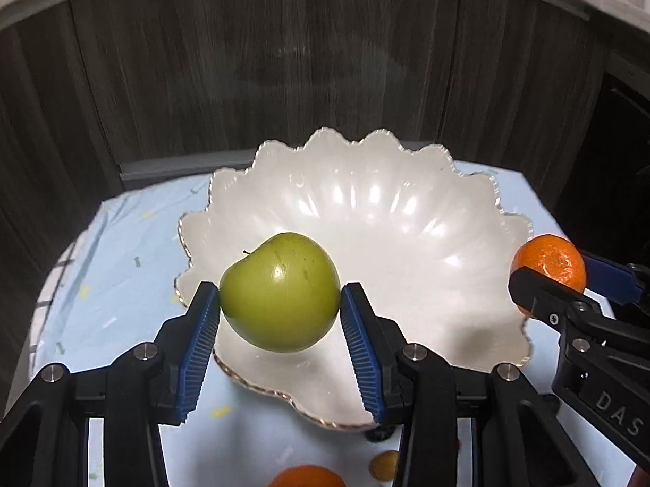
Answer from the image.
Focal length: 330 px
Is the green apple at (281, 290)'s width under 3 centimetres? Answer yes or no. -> no
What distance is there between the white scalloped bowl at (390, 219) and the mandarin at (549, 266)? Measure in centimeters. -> 20.9 centimetres
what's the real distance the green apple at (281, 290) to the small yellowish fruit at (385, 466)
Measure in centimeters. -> 15.0 centimetres
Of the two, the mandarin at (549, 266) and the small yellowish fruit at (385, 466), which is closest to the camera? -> the mandarin
